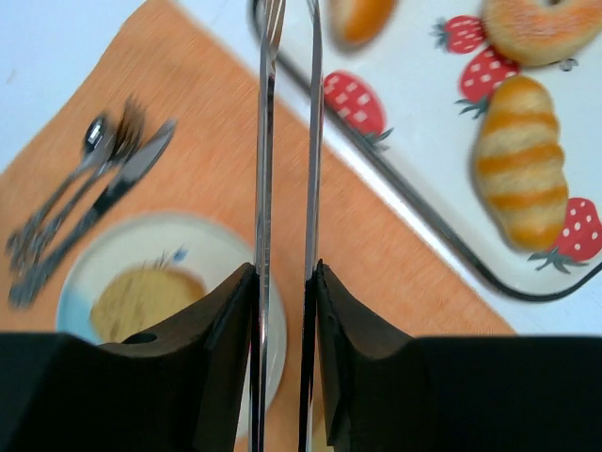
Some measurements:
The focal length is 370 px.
Which way should the gripper drift, left or right, to steer clear of the strawberry-printed tray at pixel (408, 96)? Left.
If the strawberry-printed tray at pixel (408, 96) gets towed away from the middle of the image, which side goes last, right or left? Left.
